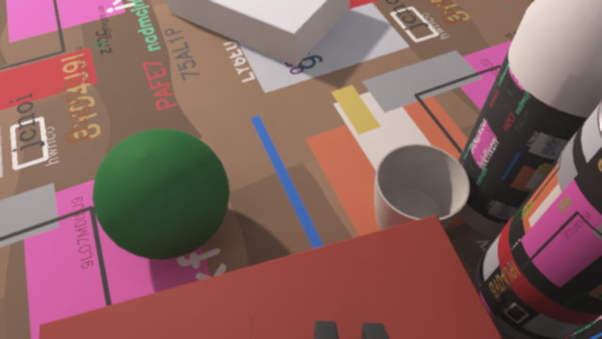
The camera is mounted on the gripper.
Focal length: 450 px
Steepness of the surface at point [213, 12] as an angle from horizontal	90°
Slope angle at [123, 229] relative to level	64°
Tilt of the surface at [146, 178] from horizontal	23°
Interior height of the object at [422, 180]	1.4 inches
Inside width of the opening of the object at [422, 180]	1.8 inches
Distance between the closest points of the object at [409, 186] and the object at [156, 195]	3.0 inches
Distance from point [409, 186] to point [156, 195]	5.7 inches
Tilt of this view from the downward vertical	35°
